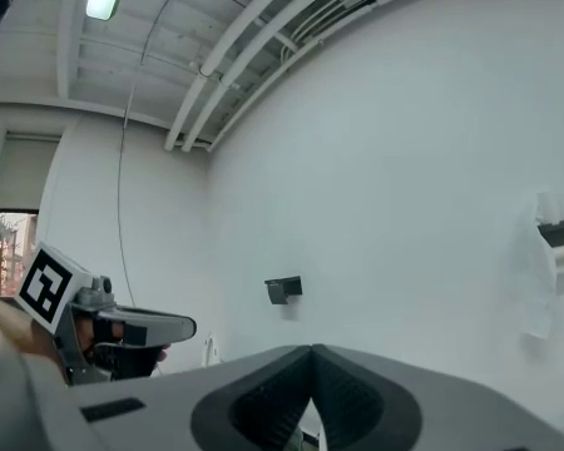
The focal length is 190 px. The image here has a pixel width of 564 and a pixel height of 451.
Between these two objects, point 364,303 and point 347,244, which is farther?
point 347,244

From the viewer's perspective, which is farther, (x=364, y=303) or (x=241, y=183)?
(x=241, y=183)

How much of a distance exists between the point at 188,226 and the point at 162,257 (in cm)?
40.6

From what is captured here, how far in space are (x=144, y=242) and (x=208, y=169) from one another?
1.089 m

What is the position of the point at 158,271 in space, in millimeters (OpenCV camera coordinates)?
(-1120, 379, 1552)

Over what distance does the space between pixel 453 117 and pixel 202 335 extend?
2256mm

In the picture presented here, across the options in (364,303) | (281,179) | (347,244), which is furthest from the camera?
(281,179)

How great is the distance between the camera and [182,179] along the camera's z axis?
1.976 metres

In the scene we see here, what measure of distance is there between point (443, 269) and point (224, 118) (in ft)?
8.428

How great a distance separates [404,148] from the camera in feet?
2.080

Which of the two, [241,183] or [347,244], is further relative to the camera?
[241,183]

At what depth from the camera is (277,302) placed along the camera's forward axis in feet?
3.053

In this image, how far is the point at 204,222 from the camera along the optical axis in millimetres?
1990

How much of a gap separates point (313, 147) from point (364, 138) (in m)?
0.291

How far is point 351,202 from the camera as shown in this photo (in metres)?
0.786

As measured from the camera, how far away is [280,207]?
1.142 meters

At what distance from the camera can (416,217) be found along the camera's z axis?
0.575m

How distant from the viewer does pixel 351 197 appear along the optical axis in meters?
0.789

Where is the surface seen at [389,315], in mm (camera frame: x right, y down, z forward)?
(403, 337, 595)

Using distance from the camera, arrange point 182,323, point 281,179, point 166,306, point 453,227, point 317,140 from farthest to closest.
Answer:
point 166,306, point 281,179, point 317,140, point 453,227, point 182,323

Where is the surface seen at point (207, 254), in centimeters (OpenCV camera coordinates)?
(-76.7, 28.7, 188.8)

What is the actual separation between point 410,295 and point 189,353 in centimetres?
181.3

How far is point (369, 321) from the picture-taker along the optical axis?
0.650 metres
